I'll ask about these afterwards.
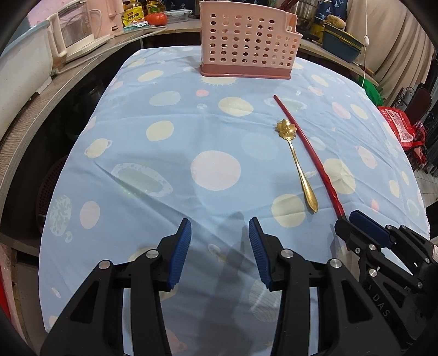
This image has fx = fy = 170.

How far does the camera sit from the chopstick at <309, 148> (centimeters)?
19 centimeters.
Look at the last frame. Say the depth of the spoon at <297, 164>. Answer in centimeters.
17 centimeters.
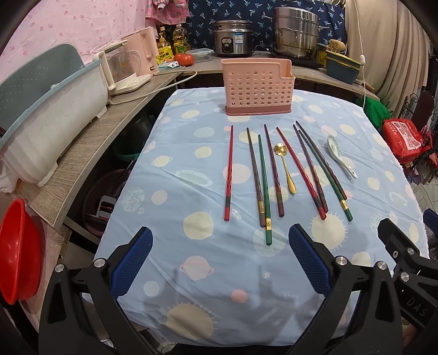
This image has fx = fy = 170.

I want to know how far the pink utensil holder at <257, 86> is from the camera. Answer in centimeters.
36 centimeters.
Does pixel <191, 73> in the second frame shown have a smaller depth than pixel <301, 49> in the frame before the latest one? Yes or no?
No.
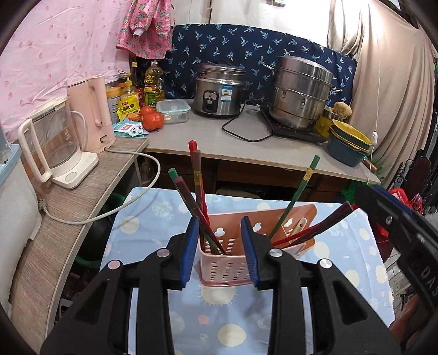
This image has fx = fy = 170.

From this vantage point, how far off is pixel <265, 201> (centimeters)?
44 centimeters.
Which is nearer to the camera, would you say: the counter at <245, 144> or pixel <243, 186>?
The counter at <245, 144>.
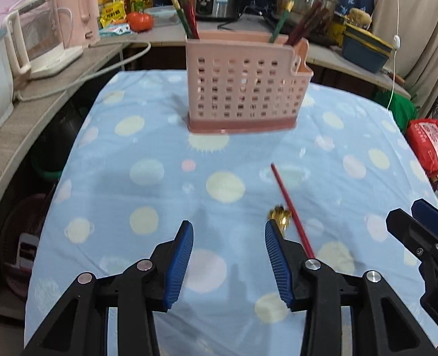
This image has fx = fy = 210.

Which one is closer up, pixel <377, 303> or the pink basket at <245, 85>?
Pixel <377, 303>.
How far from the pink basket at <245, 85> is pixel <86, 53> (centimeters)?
48 centimeters.
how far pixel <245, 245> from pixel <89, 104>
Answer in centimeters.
62 centimeters.
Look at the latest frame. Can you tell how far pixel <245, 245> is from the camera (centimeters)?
22 centimeters.
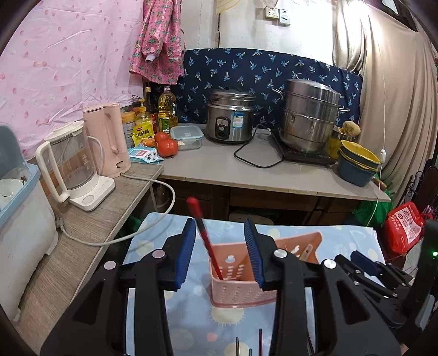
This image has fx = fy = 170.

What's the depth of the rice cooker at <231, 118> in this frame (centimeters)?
74 centimeters.
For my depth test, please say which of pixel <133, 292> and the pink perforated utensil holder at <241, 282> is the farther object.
Pixel <133, 292>.
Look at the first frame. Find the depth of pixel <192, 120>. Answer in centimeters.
20 centimeters.
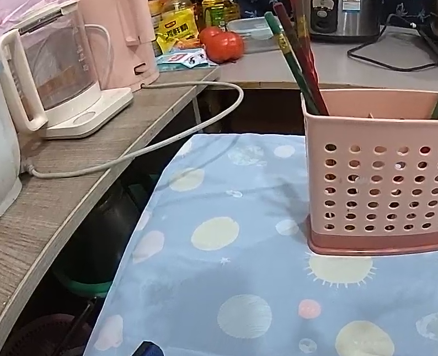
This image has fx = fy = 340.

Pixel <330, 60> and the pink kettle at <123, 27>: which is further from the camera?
Pixel <330, 60>.
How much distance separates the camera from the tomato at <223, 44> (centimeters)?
76 centimeters.
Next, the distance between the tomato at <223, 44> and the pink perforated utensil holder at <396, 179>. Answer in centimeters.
61 centimeters.
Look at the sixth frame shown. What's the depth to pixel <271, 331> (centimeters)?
26 centimeters.
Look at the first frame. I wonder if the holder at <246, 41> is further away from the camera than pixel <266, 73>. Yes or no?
No.
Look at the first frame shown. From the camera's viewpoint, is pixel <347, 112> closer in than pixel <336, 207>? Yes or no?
No.
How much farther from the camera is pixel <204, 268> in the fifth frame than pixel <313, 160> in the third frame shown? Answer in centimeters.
12 centimeters.
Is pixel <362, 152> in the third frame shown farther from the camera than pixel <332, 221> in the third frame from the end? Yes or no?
Yes.
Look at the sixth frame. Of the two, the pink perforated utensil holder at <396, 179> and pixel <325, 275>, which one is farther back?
Pixel <325, 275>.
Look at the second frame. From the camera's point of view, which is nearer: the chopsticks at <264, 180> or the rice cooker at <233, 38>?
The chopsticks.
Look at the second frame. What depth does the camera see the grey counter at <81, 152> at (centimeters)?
30 centimeters.
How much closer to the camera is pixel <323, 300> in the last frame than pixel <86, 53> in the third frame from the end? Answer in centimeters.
14 centimeters.
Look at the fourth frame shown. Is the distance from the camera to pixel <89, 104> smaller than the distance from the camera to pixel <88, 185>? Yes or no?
No.
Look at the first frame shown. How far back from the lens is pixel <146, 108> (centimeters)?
21 centimeters.
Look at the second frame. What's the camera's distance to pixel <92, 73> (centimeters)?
30 centimeters.
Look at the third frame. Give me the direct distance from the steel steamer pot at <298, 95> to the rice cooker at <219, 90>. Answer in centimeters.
34 centimeters.
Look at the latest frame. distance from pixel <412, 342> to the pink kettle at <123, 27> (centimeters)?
64 centimeters.
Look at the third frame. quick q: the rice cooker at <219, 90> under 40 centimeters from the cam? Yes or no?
No.
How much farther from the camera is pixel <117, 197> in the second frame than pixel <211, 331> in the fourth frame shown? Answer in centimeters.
42 centimeters.
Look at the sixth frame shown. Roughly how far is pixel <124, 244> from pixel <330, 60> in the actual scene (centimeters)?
58 centimeters.
